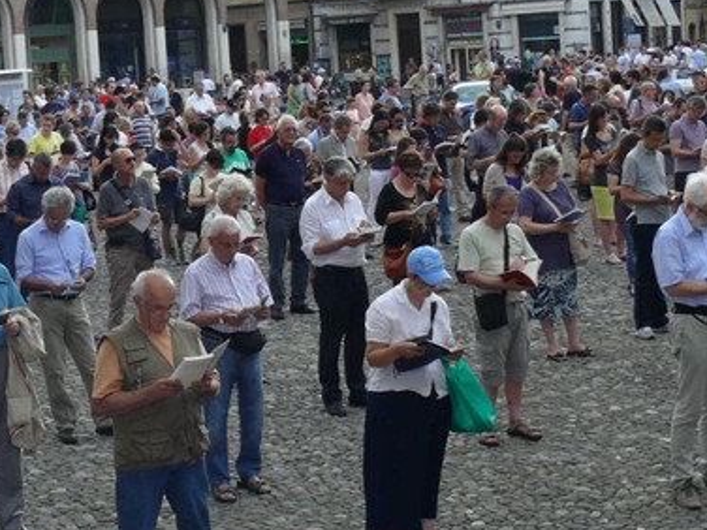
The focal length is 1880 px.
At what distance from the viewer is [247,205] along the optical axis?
43.1ft

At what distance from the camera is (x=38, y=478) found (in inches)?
441

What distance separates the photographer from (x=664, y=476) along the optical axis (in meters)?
10.6

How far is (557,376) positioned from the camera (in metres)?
13.4

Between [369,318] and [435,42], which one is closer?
[369,318]

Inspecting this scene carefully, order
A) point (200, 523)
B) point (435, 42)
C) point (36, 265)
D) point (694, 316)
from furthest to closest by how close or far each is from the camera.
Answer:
point (435, 42), point (36, 265), point (694, 316), point (200, 523)

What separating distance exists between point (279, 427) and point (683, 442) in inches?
125

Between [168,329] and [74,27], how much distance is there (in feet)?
165

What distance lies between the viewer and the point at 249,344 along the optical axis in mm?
10424

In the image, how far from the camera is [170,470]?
8197 millimetres

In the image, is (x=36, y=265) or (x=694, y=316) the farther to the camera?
(x=36, y=265)

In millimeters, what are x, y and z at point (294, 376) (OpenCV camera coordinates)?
(-443, 834, 14061)

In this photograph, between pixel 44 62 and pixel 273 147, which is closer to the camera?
pixel 273 147

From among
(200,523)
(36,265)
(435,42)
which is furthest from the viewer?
(435,42)

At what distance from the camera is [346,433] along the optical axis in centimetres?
1201

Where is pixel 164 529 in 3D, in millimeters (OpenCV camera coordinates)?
(-1013, 1414, 10120)

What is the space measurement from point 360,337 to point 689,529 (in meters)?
3.51

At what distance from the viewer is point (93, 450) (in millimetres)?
11942

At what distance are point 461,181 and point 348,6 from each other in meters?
47.1

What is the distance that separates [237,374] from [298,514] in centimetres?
86

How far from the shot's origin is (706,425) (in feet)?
33.2

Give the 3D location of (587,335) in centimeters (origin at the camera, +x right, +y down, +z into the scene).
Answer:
(187, 56, 1507)

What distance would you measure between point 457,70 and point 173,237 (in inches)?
1778
